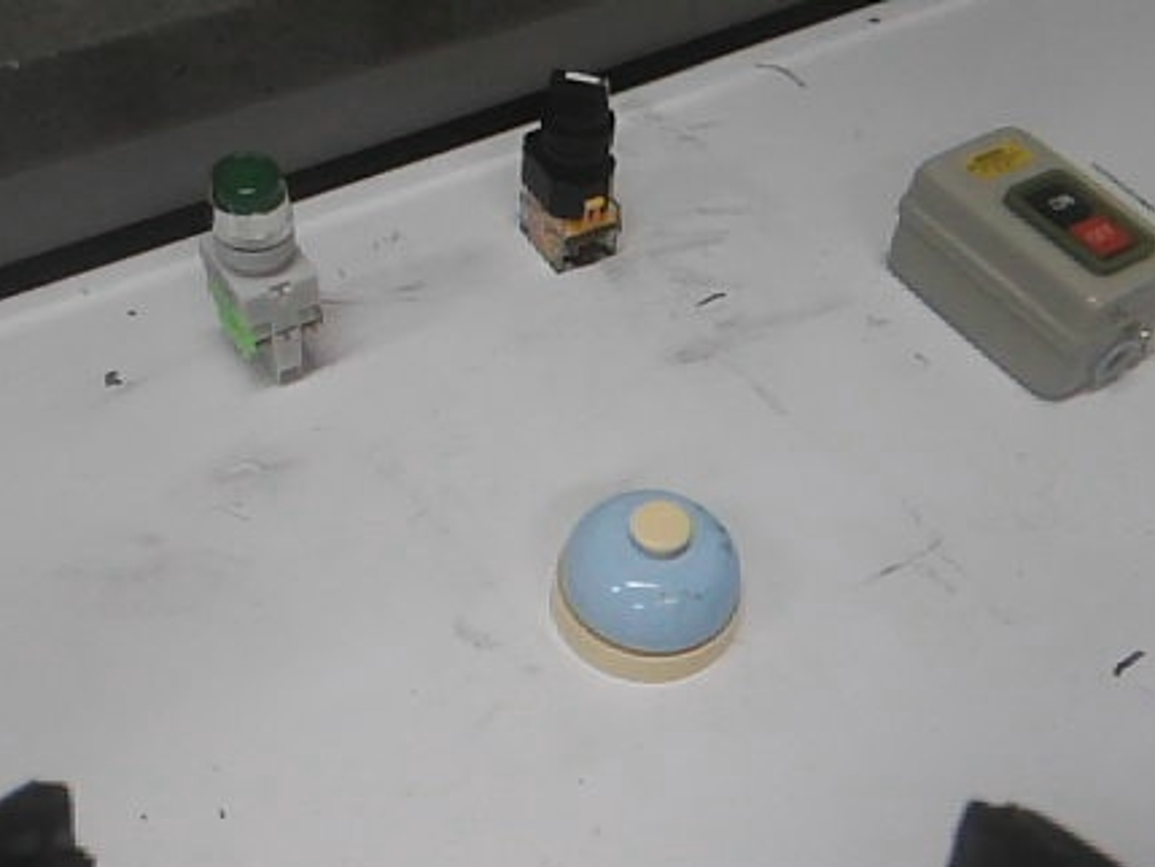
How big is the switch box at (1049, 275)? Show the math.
True size ≈ 10.9 cm
Edges: (916, 175), (1146, 349)
Size in pixels = √((1146 - 916)² + (349 - 175)²) = 288 px
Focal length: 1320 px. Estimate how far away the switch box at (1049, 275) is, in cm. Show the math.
Depth = focal length × true size / size in pixels = 1320 × 10.9 / 288 = 50.0 cm
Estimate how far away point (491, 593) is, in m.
0.442
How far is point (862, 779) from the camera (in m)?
0.409
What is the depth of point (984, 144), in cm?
51.6
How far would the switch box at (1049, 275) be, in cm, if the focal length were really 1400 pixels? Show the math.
Depth = focal length × true size / size in pixels = 1400 × 10.9 / 288 = 53.0 cm
